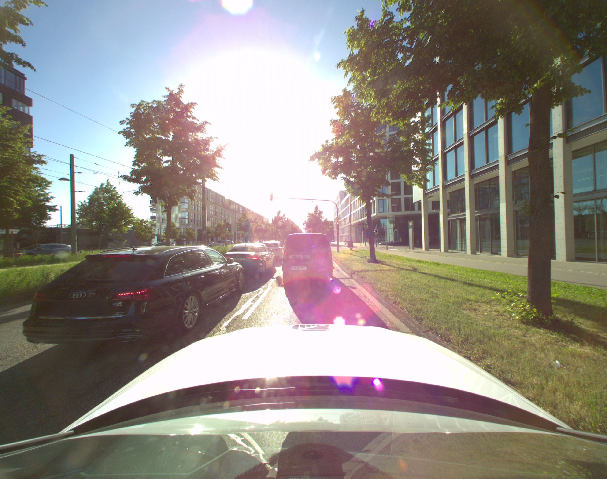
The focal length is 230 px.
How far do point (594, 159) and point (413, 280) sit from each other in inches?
600

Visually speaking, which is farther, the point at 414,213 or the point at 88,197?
the point at 414,213

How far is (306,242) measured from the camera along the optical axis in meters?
7.62

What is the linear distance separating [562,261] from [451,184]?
12.8m

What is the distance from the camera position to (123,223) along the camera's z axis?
23463mm

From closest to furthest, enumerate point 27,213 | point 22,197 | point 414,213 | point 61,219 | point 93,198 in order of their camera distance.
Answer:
1. point 22,197
2. point 27,213
3. point 61,219
4. point 93,198
5. point 414,213

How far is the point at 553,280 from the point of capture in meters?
7.69

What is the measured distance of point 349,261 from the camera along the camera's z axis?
13453 mm

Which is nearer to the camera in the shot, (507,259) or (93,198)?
(507,259)

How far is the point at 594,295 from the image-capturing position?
17.7 ft

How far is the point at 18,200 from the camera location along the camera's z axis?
14.5 m

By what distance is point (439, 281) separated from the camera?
7449 mm

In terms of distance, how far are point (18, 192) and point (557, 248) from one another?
33046 millimetres

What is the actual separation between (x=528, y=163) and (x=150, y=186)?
15.4 meters

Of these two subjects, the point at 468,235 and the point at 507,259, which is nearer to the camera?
the point at 507,259

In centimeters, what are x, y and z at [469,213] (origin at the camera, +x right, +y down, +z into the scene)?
(1462, -218, 2049)

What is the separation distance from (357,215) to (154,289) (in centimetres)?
6721

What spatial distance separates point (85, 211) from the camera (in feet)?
109

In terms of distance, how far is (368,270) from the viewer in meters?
9.84

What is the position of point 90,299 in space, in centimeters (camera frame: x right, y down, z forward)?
(-290, 81, 302)

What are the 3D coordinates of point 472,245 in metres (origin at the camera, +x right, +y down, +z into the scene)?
(14.82, 0.63, 20.38)

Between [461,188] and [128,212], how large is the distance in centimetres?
3572

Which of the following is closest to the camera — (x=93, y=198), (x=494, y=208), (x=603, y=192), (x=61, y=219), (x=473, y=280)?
(x=473, y=280)
